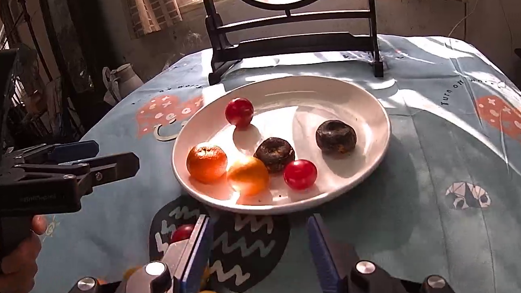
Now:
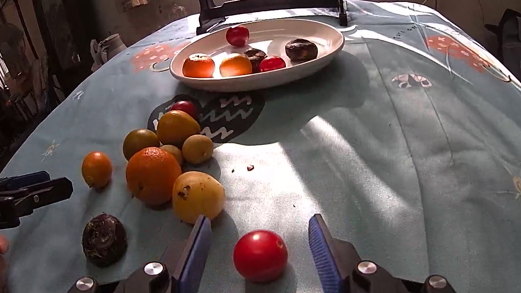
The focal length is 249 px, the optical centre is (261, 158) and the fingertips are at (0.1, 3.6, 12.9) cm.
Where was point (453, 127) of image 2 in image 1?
[505, 280]
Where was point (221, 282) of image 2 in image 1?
out of view
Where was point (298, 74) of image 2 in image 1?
[334, 197]
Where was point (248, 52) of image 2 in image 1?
[268, 143]
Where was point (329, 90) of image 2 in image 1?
[372, 211]
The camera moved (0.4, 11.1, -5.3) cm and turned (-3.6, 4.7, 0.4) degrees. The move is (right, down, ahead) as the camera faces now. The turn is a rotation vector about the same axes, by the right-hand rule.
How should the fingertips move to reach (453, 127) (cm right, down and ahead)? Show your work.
Same point in image 1: (505, 280)
Lens distortion: too large to triangulate
Depth by eye ≈ 17.6 cm
Right of the camera ≈ 17.4 cm
Down from the camera ≈ -2.8 cm
Offset = (right, down, depth) − fingertips = (17.4, -2.8, 17.6) − (0.1, 3.6, 12.9) = (17.3, -6.4, 4.7) cm
Is that point where the fingertips would close? no
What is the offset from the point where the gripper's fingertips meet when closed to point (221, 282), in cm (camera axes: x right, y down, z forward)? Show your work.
Same point in image 1: out of view, so can't triangulate
Depth by eye ≈ 13.7 cm
Right of the camera ≈ -2.4 cm
Down from the camera ≈ 7.6 cm
Offset = (right, down, depth) − fingertips = (-2.4, 7.6, 13.7) − (0.1, 3.6, 12.9) = (-2.5, 4.0, 0.8) cm
Is that point where the fingertips would close? no
